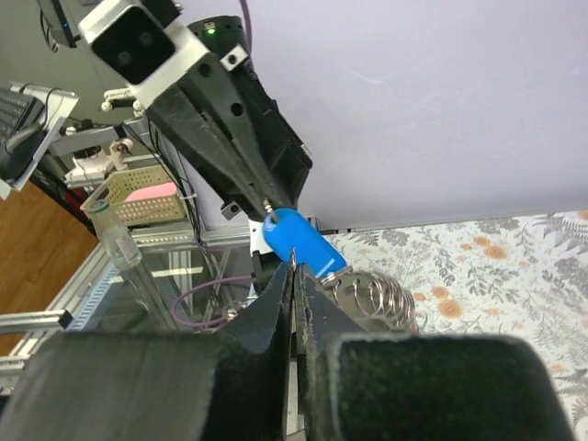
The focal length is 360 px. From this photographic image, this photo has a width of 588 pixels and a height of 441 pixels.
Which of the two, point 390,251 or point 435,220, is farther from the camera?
point 435,220

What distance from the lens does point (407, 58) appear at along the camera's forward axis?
68.0cm

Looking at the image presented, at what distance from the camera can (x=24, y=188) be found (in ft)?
6.802

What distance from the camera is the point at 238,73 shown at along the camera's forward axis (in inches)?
9.51

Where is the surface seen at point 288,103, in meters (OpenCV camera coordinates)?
(-0.017, -0.251, 0.745)

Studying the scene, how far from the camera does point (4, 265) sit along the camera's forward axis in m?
1.795

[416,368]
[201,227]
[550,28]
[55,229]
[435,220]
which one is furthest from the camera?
[55,229]

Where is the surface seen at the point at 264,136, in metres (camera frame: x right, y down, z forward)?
(-0.022, -0.059, 0.239)

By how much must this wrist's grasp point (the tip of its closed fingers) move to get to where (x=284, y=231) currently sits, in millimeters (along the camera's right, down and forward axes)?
(-6, -15, 29)

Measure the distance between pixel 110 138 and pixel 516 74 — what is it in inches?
32.73

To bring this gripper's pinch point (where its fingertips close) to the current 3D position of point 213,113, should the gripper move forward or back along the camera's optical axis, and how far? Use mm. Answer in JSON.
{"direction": "forward", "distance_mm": 68}

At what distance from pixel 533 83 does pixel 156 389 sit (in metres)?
0.861

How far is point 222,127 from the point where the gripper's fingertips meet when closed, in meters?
0.111

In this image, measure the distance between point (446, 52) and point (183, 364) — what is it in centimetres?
77.8

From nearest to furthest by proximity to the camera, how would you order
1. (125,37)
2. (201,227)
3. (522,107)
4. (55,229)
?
(125,37) < (522,107) < (201,227) < (55,229)

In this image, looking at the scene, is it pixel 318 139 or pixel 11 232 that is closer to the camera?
pixel 318 139

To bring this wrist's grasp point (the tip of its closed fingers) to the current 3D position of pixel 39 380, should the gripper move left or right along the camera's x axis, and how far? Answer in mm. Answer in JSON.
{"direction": "left", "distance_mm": 22}

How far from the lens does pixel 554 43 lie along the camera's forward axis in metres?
0.650

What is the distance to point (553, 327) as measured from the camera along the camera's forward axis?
1.813 feet

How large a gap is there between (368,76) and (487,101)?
246mm

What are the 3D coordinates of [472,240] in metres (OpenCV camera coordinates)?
(0.366, 0.033, 0.746)

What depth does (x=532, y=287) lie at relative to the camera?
0.623 meters

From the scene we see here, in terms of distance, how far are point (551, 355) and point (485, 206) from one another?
0.417m

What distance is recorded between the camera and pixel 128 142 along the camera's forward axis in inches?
50.53

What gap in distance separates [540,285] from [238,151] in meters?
0.637

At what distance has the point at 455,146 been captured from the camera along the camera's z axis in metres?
0.774

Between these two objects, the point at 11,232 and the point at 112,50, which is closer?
the point at 112,50
